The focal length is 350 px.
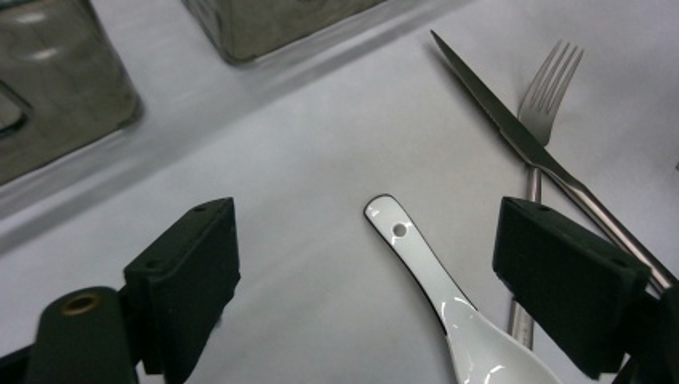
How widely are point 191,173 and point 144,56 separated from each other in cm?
6.5

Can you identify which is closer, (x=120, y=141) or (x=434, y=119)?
(x=120, y=141)

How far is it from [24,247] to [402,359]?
16.3 centimetres

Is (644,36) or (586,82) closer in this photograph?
(586,82)

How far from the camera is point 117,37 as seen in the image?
0.168 metres

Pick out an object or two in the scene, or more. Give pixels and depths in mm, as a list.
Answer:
- fork (543, 88): 223 mm
- knife (519, 144): 200 mm
- white spoon (447, 304): 156 mm

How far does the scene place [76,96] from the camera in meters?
0.121

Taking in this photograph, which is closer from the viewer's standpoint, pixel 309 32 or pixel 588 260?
pixel 588 260

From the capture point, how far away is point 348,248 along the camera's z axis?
166mm

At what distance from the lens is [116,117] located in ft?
0.477

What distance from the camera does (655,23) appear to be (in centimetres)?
27.3

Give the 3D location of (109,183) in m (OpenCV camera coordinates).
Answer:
(-0.099, -0.004, 0.148)

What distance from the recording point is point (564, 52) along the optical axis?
0.239m

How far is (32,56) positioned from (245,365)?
12.8 centimetres

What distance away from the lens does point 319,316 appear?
0.154m

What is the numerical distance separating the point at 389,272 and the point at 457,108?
10.6 cm

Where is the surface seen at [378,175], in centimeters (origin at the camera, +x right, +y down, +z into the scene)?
(2.0, -0.9, 18.0)

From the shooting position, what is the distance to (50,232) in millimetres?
138
